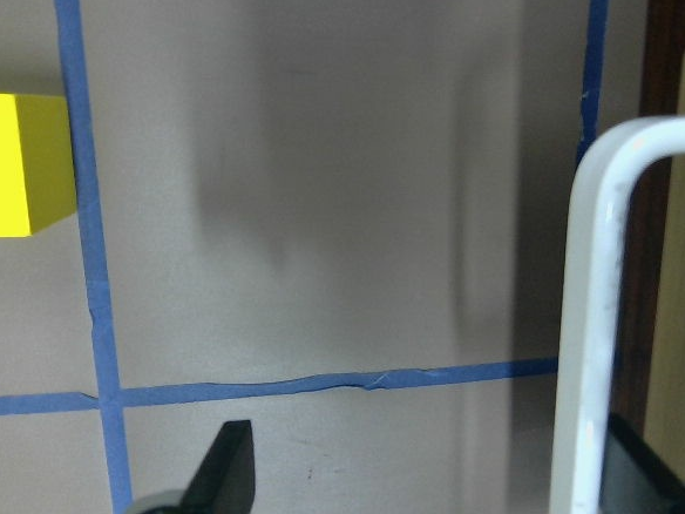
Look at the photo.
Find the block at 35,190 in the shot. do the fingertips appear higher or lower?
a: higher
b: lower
b
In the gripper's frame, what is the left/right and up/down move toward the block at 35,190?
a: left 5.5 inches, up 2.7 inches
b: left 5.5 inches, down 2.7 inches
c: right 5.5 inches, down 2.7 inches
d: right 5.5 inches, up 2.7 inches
a
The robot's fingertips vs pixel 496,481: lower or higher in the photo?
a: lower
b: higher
b
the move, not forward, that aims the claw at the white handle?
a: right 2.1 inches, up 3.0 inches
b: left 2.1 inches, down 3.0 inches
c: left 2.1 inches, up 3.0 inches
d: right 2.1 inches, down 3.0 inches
a
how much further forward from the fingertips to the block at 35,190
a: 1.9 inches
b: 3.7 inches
a
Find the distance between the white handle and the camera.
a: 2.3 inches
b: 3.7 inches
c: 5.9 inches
c
